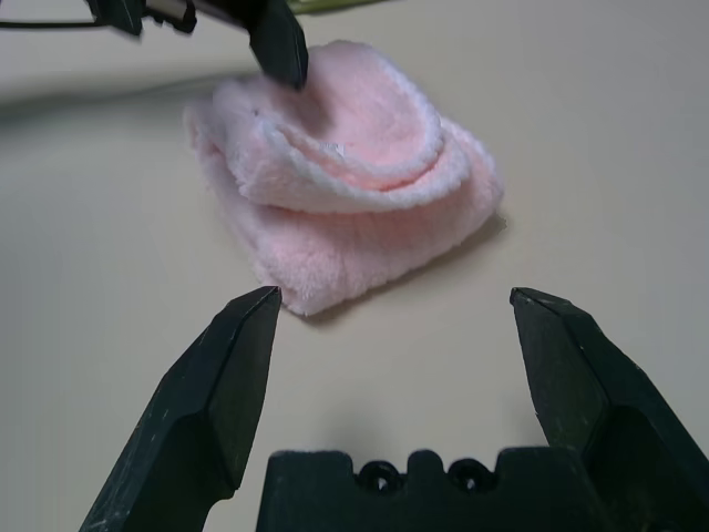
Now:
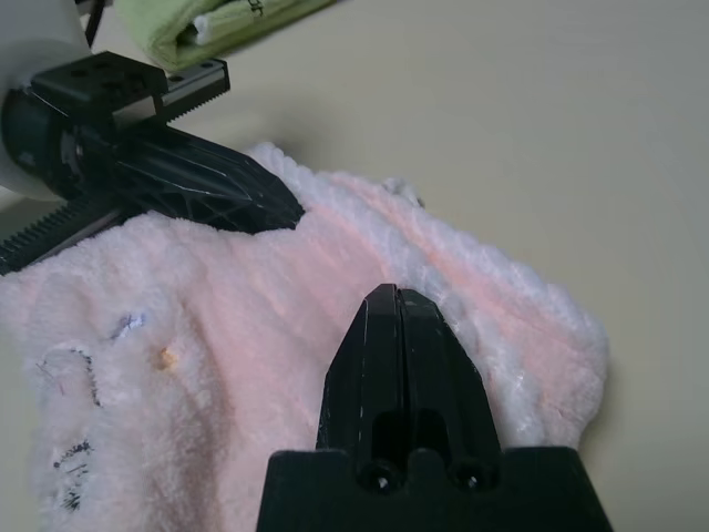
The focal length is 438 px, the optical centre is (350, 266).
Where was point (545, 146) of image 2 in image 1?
[520, 127]
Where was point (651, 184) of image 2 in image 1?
[571, 160]
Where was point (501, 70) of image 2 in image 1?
[511, 77]
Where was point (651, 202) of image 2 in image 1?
[566, 168]
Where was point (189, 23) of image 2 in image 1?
out of view
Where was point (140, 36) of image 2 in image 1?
out of view
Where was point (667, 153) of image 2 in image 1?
[587, 147]
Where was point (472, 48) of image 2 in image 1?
[498, 58]
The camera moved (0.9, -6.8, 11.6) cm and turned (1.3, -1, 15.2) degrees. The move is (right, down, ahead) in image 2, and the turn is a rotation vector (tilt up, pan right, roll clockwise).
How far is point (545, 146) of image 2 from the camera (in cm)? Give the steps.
In image 1: (520, 127)
Lens distortion: small
Corrected for the turn = (520, 127) rotated by (-1.3, 1, -15.2) degrees = (486, 96)
Shift in x = 486 - 545 = -59 px
Pixels from centre = 486 - 350 = 136 px
Depth = (focal length * move right - pixels from centre * move ahead) / shift = (438 * 0.9 - 136 * 11.6) / (-59) = (394.2 - 1577.6) / (-59) = -1183.4 / (-59) = 20.1 cm
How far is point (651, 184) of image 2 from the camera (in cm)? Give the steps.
In image 1: (571, 160)
Lens distortion: small
Corrected for the turn = (571, 160) rotated by (-1.3, 1, -15.2) degrees = (545, 114)
Shift in x = 545 - 651 = -106 px
Pixels from centre = 545 - 350 = 195 px
Depth = (focal length * move right - pixels from centre * move ahead) / shift = (438 * 0.9 - 195 * 11.6) / (-106) = (394.2 - 2262) / (-106) = -1867.8 / (-106) = 17.6 cm
